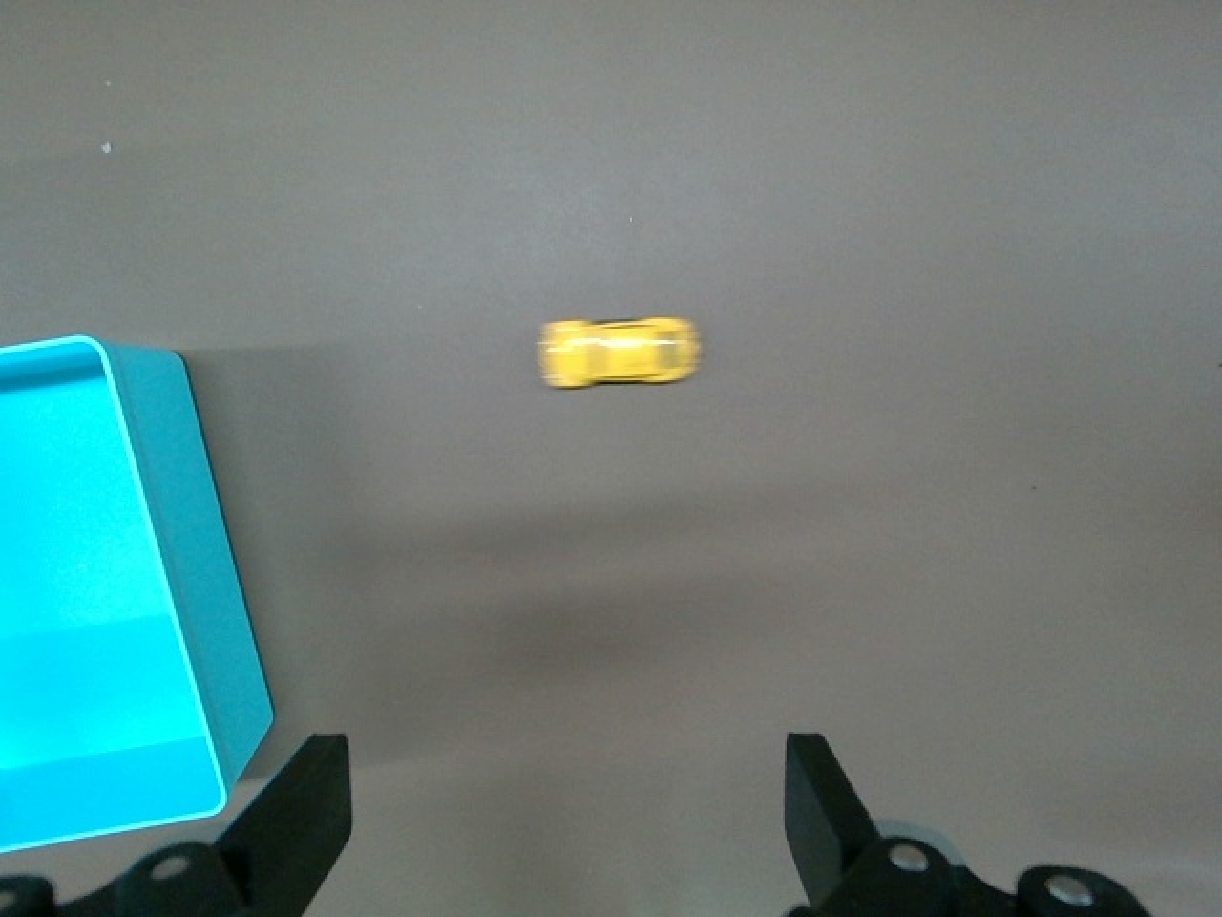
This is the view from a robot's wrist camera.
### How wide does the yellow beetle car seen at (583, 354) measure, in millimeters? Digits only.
45

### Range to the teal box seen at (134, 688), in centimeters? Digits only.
58.8

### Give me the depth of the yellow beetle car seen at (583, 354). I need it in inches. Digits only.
21.7

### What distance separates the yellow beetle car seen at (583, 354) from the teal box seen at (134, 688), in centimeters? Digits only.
44.8

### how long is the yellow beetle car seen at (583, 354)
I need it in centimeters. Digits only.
12.0

